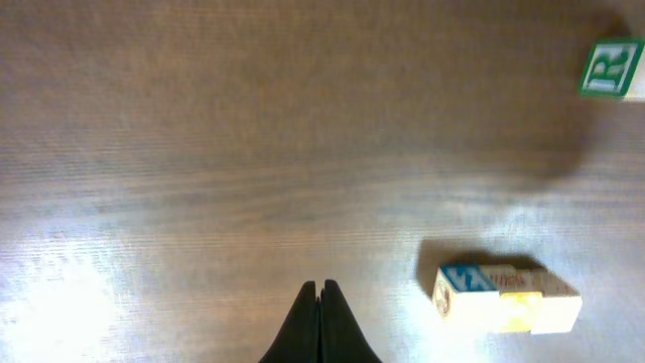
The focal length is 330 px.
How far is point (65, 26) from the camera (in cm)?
15.6
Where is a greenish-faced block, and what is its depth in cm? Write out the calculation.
Location: (615, 70)
Endpoints: (612, 39), (612, 96)
Size in pixels = 96 − 39 = 57 px
Actual size ≈ 3.0 cm
Depth = focal length × actual size / size in pixels = 330 × 3.0 / 57 = 17.4 cm
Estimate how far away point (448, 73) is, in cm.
18.6
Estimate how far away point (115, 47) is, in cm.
16.2
